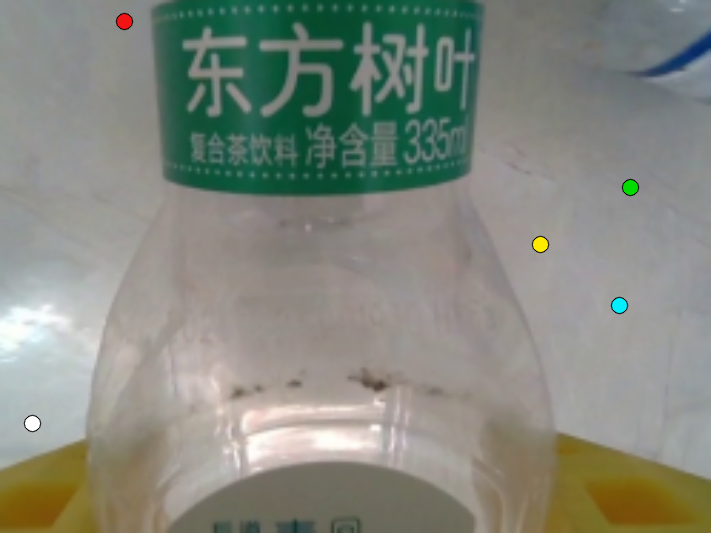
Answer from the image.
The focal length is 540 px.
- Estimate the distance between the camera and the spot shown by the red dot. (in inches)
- 5.1 in.
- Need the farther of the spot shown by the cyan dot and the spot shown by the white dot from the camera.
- The spot shown by the cyan dot.
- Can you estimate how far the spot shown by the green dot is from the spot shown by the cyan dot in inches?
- 1.5 in.
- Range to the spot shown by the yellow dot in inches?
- 6.7 in.
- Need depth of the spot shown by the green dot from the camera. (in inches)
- 6.7 in.
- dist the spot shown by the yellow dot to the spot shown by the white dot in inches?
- 6.5 in.
